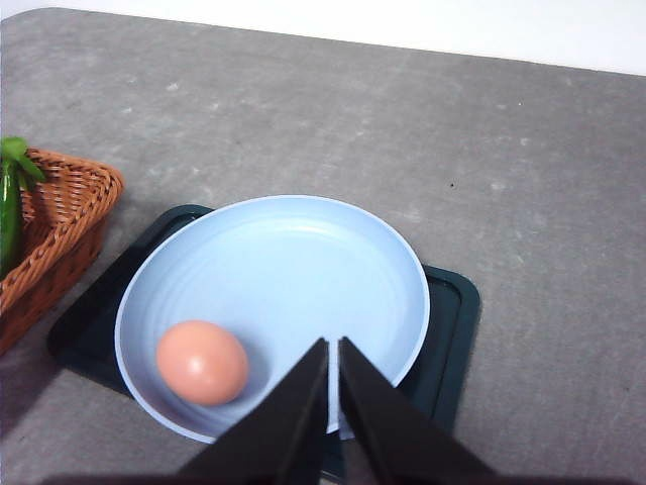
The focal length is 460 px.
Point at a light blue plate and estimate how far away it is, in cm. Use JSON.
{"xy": [286, 270], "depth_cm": 34.4}
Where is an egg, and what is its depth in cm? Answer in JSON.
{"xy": [203, 363], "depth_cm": 24.8}
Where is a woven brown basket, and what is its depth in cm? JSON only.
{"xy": [55, 252], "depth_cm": 29.5}
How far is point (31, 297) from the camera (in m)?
0.305
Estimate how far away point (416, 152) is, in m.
0.466
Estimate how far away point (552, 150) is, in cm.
46.1
